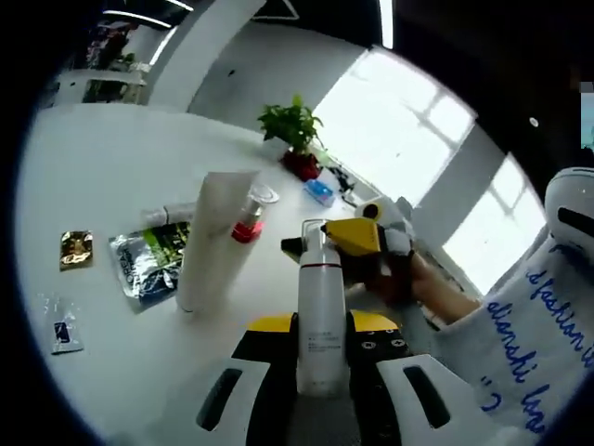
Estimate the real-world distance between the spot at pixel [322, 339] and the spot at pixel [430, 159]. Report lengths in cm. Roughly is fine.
246 centimeters
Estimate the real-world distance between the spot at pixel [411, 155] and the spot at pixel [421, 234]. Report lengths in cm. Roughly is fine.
94 centimeters
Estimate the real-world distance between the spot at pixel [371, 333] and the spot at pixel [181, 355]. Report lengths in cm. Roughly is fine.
20 centimeters
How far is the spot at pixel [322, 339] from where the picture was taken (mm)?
92 millimeters
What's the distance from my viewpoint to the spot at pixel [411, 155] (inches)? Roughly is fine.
79 inches
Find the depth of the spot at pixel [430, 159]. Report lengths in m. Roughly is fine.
1.95 meters
